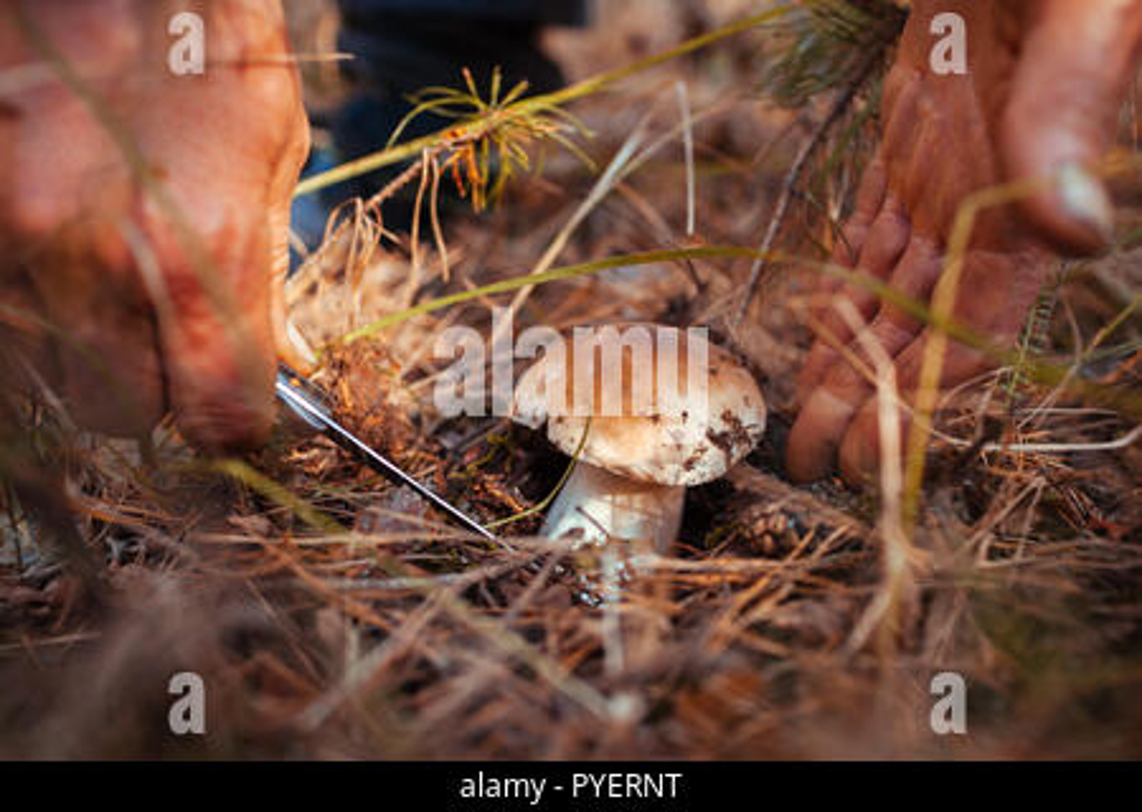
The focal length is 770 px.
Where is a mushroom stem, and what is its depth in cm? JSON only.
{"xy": [615, 508], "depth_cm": 20.7}
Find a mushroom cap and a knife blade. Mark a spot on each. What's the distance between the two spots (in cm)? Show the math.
Mushroom cap: at (643, 409), depth: about 18.2 cm
Knife blade: at (356, 445), depth: about 18.9 cm
Difference in the image plane: about 7.0 cm
Depth difference = 18.9 - 18.2 = 0.7 cm
Distance = sqrt(difference in the image plane^2 + depth difference^2) = sqrt(7.0^2 + 0.7^2) = 7.0 cm
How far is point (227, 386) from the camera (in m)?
0.16
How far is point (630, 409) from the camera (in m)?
0.18
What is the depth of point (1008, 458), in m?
0.19
